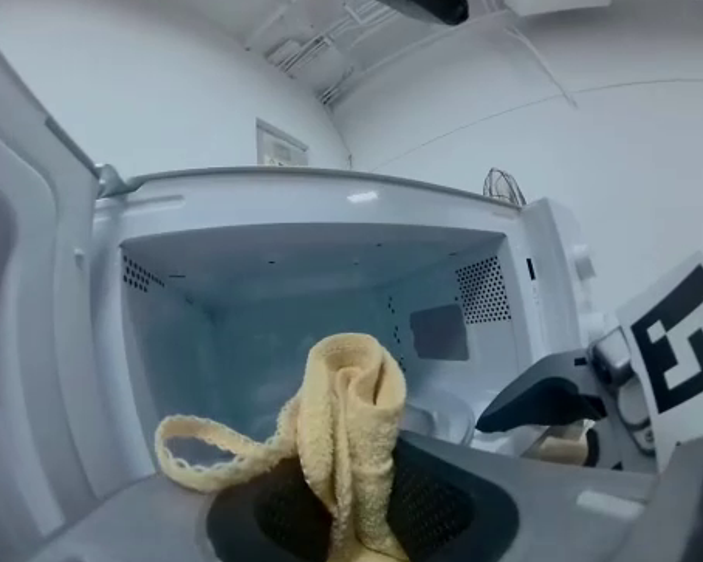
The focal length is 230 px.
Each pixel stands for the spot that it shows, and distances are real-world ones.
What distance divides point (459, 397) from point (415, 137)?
1.926 meters

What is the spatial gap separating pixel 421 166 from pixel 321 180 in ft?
5.852

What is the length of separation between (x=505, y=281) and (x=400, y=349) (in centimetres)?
22.8

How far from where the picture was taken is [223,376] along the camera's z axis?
29.8cm

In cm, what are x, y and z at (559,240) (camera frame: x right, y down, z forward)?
(20.4, -4.7, 18.6)

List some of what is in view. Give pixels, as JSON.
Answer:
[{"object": "cloth", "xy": [352, 423]}]

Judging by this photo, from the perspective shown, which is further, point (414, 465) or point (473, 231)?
point (473, 231)

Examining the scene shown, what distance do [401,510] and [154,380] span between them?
13.9 centimetres

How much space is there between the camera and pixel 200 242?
4.50 inches

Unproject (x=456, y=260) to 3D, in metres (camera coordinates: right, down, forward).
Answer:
(0.124, -0.026, 0.267)

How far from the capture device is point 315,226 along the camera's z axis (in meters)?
0.131

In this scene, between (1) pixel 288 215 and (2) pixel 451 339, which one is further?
(2) pixel 451 339

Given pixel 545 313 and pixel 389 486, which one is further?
pixel 545 313

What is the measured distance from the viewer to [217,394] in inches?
10.71

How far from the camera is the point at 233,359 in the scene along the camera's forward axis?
0.317 meters

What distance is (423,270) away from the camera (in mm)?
321

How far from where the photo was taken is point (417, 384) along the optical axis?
0.337m

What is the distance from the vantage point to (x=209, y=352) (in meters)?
0.281
